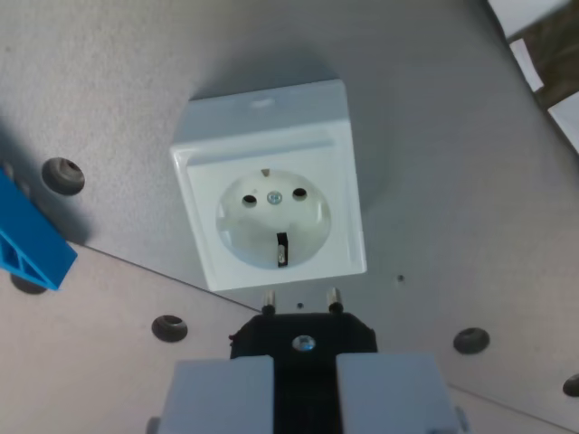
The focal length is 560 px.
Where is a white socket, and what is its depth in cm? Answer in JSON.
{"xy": [264, 157], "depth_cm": 18.0}
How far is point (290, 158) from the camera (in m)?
0.180
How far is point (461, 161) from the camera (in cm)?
23.3
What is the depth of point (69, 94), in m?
0.220
